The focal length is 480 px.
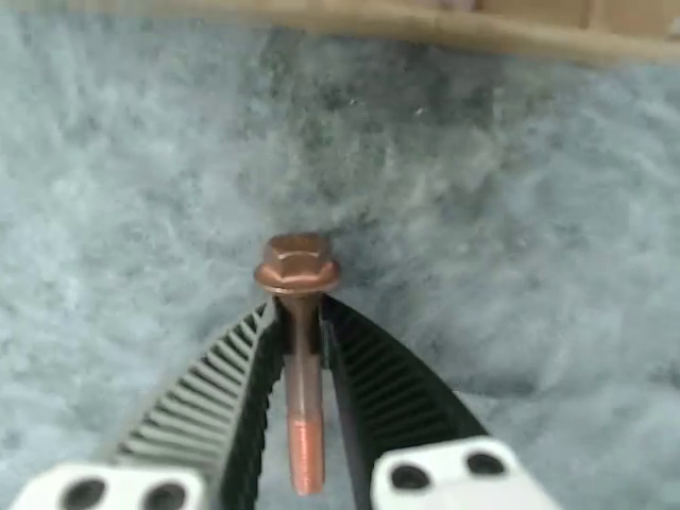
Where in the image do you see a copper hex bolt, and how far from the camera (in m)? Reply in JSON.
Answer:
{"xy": [303, 372], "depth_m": 0.120}

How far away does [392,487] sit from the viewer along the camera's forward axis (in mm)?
71

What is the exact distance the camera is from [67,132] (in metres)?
0.110

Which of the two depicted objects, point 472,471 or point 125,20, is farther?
point 125,20

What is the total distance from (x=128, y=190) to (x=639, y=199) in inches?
4.80

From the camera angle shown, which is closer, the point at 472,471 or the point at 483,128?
the point at 472,471

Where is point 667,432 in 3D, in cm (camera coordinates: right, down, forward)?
(9.3, 4.9, 13.6)

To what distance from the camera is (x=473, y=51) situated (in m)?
0.106

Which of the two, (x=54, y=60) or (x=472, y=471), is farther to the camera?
(x=54, y=60)

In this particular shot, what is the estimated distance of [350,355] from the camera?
0.103 meters

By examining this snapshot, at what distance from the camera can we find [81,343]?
0.125m

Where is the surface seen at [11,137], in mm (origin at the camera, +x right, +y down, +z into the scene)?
(-76, -28, 111)

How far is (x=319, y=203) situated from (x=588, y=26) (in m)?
0.070

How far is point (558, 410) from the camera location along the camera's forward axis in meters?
0.133

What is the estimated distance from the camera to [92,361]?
0.415ft

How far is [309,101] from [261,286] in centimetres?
4.3

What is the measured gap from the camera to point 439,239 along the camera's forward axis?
118 mm

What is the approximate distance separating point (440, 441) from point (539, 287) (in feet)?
0.195
